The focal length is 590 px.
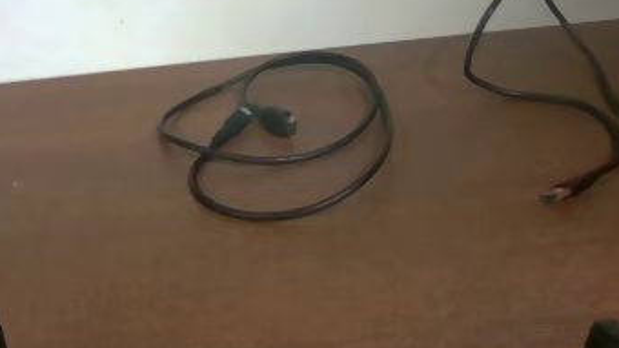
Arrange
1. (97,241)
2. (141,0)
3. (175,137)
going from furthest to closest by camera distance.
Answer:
(141,0), (175,137), (97,241)

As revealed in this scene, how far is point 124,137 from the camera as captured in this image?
0.496 m

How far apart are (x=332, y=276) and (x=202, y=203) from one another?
115mm

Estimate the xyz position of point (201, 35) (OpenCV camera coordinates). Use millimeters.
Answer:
(-112, -143, 601)

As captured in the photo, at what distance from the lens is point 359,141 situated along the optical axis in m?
0.473

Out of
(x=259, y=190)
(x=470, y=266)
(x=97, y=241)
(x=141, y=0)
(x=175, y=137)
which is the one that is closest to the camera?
(x=470, y=266)

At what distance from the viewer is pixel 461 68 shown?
57.3cm

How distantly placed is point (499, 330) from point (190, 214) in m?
0.210

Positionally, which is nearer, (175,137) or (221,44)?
(175,137)

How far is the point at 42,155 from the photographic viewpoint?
0.477 m

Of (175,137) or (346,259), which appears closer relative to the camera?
(346,259)

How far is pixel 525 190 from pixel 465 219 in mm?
56

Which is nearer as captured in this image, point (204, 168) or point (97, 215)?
point (97, 215)

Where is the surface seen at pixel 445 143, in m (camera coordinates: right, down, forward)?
(0.106, -0.025, 0.464)

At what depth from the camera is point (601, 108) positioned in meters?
0.496

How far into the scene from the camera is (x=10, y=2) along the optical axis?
555 millimetres

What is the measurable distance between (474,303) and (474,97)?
0.813 ft

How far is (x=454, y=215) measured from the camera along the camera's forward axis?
1.283 ft

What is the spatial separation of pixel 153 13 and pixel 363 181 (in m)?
0.301

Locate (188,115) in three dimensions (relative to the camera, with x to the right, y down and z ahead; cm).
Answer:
(-10.8, -5.2, 52.2)

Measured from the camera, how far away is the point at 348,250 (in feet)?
1.205

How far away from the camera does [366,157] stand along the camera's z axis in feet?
1.483

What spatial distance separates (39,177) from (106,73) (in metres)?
0.188
